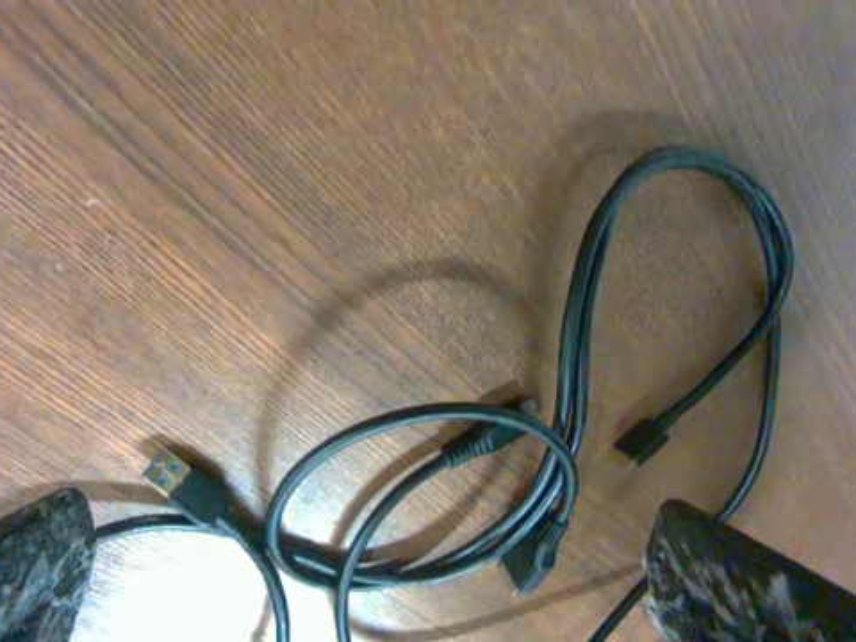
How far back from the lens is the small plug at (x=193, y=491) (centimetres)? 21 cm
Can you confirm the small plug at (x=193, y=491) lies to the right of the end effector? nope
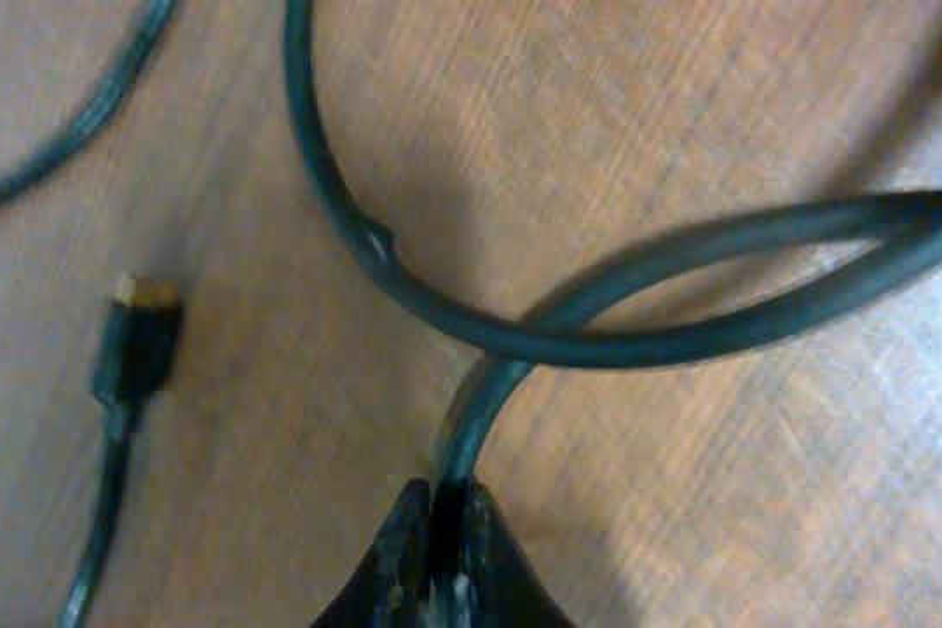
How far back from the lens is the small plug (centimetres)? 12 cm
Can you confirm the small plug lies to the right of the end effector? nope
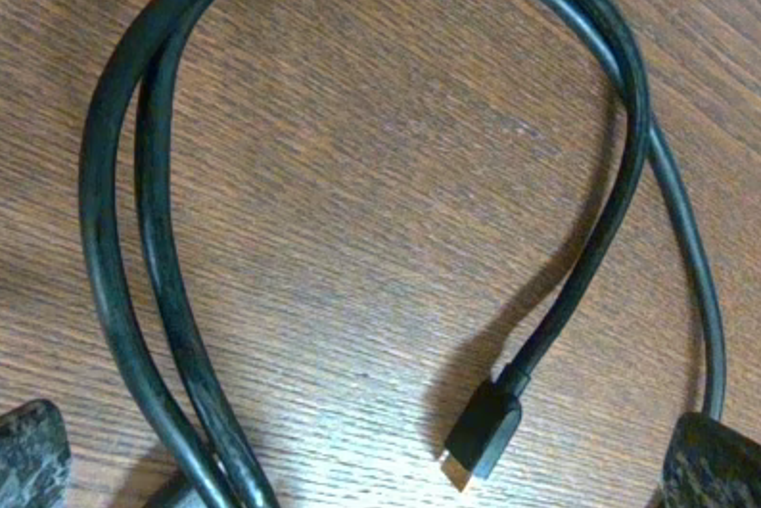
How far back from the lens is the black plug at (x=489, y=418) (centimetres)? 16 cm
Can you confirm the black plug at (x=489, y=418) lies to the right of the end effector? yep
